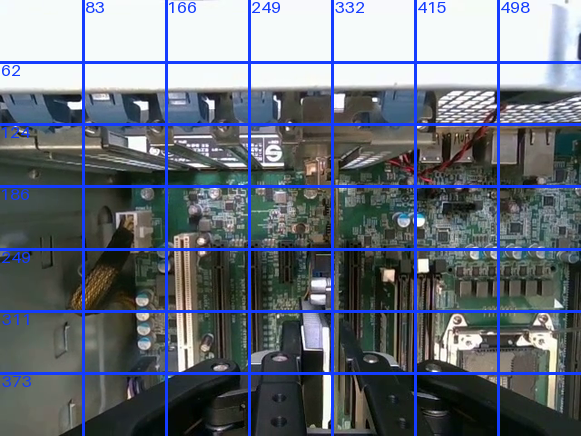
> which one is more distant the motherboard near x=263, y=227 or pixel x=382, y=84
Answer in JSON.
{"answer": "motherboard near x=263, y=227"}
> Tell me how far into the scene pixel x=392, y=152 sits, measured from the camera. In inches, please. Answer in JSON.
{"answer_in": 5.0}
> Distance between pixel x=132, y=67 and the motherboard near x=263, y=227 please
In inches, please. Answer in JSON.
{"answer_in": 6.3}
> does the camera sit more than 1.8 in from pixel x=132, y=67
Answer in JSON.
{"answer": true}
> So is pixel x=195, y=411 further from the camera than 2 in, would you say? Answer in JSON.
{"answer": true}
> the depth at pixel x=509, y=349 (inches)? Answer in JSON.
{"answer_in": 8.9}
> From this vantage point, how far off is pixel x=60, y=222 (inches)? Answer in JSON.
{"answer_in": 6.4}
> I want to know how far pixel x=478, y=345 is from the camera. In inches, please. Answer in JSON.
{"answer_in": 8.8}
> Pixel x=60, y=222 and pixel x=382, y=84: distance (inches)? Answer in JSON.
{"answer_in": 6.2}
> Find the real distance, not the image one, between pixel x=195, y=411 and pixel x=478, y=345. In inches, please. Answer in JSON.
{"answer_in": 7.8}
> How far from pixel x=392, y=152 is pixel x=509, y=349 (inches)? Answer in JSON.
{"answer_in": 7.0}
